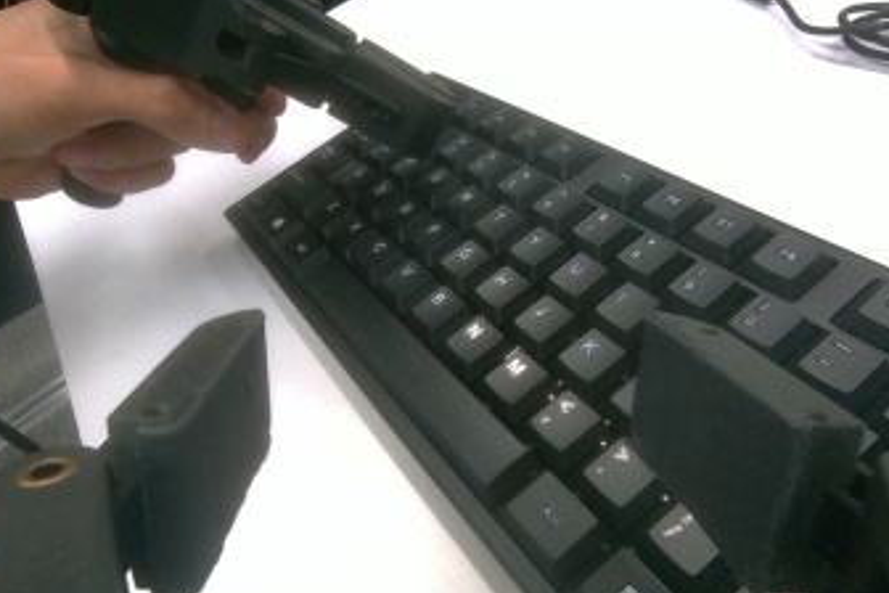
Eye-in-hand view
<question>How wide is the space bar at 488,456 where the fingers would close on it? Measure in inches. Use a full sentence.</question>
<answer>Measured across, the space bar at 488,456 comes to 0.7 inches.</answer>
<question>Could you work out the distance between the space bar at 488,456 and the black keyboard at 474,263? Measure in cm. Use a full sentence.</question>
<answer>Measured in 3D, the distance from the space bar at 488,456 to the black keyboard at 474,263 is 6.9 centimetres.</answer>
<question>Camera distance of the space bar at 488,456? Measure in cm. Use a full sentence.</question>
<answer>The space bar at 488,456 sits 15.0 centimetres from the camera.</answer>
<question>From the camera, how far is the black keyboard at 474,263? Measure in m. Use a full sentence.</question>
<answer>From the viewpoint of this photo, the black keyboard at 474,263 is 0.193 metres away.</answer>
